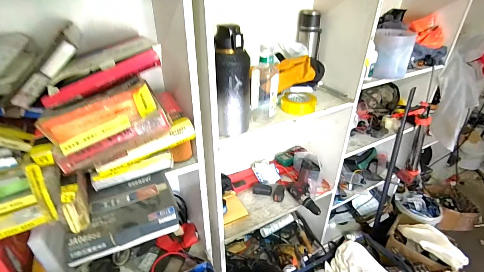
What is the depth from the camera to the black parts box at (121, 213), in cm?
57.3
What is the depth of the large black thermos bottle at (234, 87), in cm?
72.1
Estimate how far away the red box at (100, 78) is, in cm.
51.5
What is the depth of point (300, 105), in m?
0.93
